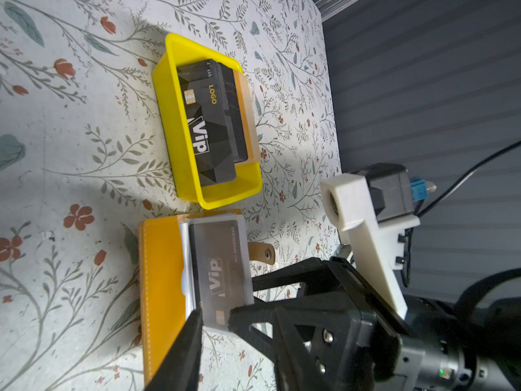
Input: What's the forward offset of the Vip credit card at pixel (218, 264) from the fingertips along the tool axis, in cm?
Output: Looks like 7.8 cm.
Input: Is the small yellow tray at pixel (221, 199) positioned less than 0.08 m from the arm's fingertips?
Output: no
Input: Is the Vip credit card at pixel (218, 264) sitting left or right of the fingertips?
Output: Confirmed: left.
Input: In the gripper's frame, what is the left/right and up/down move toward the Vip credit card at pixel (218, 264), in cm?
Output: Go 1.3 cm left and 4.1 cm down.
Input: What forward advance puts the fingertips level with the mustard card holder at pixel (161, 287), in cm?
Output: Approx. 3.9 cm.
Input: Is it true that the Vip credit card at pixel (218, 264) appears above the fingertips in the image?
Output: Yes.
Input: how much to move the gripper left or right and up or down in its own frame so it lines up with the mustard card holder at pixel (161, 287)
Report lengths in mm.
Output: Shift 47 mm left and 23 mm down.
